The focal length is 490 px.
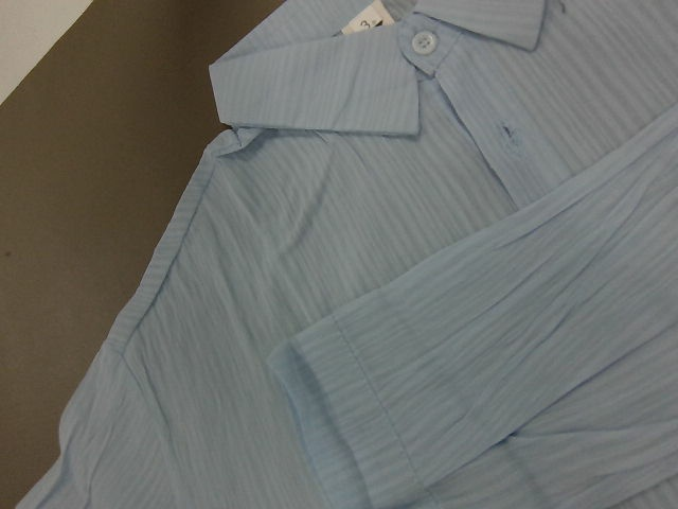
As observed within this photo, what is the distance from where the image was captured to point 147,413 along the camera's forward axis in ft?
0.953

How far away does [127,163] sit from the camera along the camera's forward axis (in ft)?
1.065

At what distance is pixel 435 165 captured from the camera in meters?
0.240

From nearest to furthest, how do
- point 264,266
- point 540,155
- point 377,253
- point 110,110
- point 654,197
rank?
point 654,197
point 540,155
point 377,253
point 264,266
point 110,110

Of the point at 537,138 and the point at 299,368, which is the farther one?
the point at 299,368

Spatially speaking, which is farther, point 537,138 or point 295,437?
point 295,437

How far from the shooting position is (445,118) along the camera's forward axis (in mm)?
241

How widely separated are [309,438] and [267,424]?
0.026m

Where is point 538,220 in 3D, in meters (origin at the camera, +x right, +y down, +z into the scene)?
(0.088, -0.015, 0.217)

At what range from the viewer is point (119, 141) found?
330 mm

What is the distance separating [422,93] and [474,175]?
51mm

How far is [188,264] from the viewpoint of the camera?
293 mm

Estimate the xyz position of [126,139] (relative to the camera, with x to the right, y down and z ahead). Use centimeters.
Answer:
(-14.3, -7.6, 32.8)

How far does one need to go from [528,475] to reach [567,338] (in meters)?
0.059

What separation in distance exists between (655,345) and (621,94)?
106 millimetres

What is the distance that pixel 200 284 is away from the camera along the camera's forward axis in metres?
0.287

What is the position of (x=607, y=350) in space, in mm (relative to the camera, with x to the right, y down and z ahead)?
(109, 40, 199)

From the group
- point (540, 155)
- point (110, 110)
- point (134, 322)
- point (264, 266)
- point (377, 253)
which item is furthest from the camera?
point (110, 110)

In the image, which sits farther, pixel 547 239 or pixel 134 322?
pixel 134 322

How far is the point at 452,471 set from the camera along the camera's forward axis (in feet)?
0.709

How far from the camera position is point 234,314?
0.902ft

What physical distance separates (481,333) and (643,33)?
148 millimetres

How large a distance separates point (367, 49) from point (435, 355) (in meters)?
0.163
